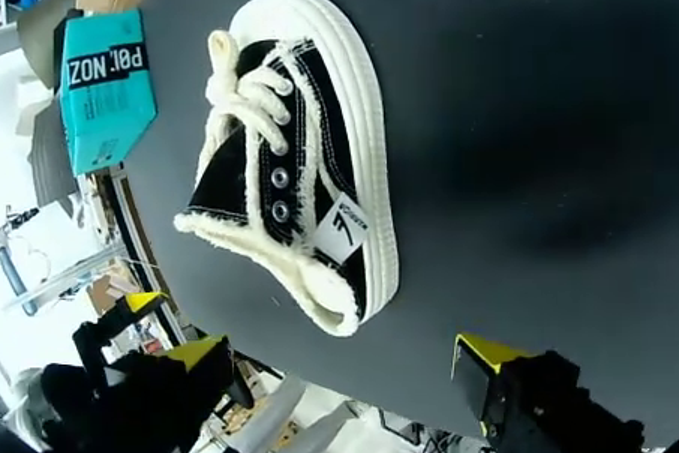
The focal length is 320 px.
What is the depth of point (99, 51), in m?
0.346
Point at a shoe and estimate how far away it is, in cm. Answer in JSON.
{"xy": [290, 195], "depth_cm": 17.2}
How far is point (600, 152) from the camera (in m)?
0.122
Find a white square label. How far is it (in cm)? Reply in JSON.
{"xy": [345, 225], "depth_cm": 19.5}
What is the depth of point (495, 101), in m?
0.153
